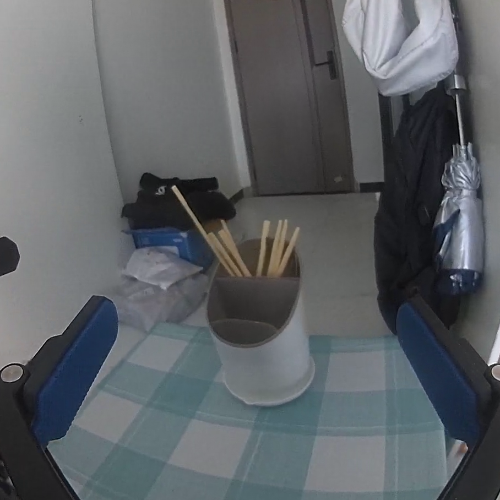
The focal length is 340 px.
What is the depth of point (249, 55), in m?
2.480
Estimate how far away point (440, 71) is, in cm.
42.3
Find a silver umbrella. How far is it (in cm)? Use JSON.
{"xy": [459, 237], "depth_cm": 42.3}
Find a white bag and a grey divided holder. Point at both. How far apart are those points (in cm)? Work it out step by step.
White bag: at (404, 61), depth ≈ 43.2 cm
Grey divided holder: at (257, 344), depth ≈ 31.3 cm
Gap in the image plane ≈ 40.4 cm
Depth gap = 43.2 - 31.3 = 11.9 cm
Distance = sqrt(gap in the image plane^2 + depth gap^2) = sqrt(40.4^2 + 11.9^2) = 42.1 cm
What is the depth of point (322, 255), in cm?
163.2
